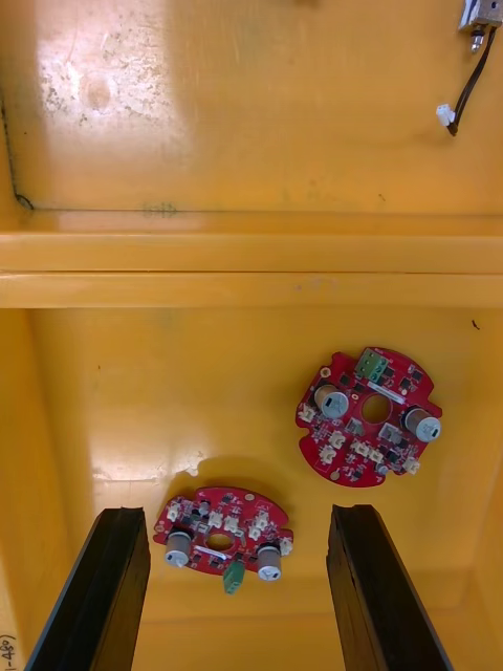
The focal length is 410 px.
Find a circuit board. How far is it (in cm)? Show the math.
Pixel: (350, 448)
Edges: (337, 483), (395, 352)
Size in the image = sqrt((395 - 337)^2 + (483 - 352)^2) = 143 px
True size ≈ 9.1 cm
Depth = focal length * true size / size in the image = 410 * 9.1 / 143 = 26.1 cm
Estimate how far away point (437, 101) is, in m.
0.21
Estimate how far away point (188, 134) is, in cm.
20.8
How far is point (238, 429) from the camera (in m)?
0.26
